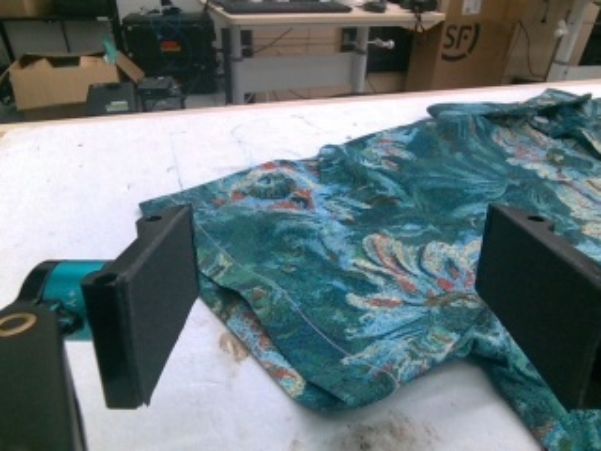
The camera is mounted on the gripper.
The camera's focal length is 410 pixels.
From the viewpoint of this photo, the sleeve hem seen at (280, 357) is 15.7 cm away.
The camera is separated from point (468, 309) by 16.9 cm.
From the lens, point (538, 271) is about 8.5 cm away.
A string stretched from the sleeve hem seen at (280, 357) to point (566, 179) would measure 25.5 cm.
Taking depth into account, point (538, 271) and point (468, 309) are 9.0 cm apart.
The camera's distance to point (310, 271) is greater than its distance to point (506, 341) by 3.5 cm.
Relative to the camera, point (111, 388) sits at a depth of 7.3 cm.
